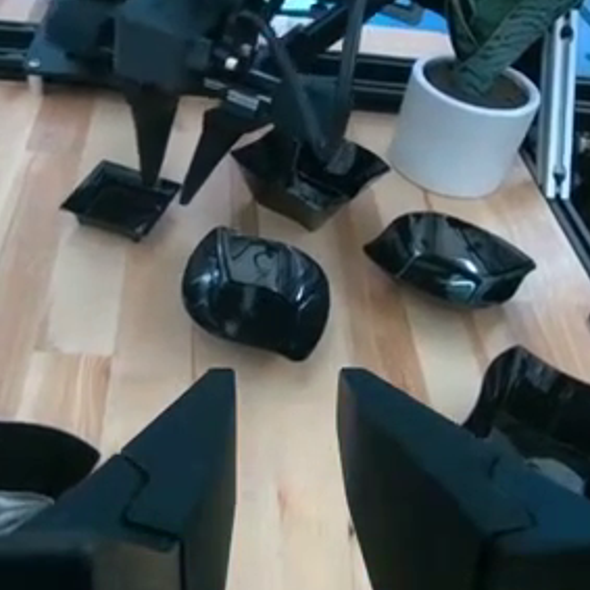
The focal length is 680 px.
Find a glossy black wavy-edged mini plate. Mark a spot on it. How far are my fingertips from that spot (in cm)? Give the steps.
Where the fingertips would meet: pixel (292, 404), depth ≈ 11.0 cm
Glossy black wavy-edged mini plate: pixel (440, 255), depth ≈ 43.5 cm
Forward = object depth − fingertip depth = 43.5 − 11.0 = 32.5 cm
Right of the fingertips ≈ 12.6 cm
Down from the fingertips ≈ -3.9 cm
Straight-line distance = √(forward² + right² + down²) = √(32.5² + 12.6² + (-3.9)²) = 35.1 cm
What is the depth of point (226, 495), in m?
0.088
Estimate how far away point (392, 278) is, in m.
0.449
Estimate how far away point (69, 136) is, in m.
0.532
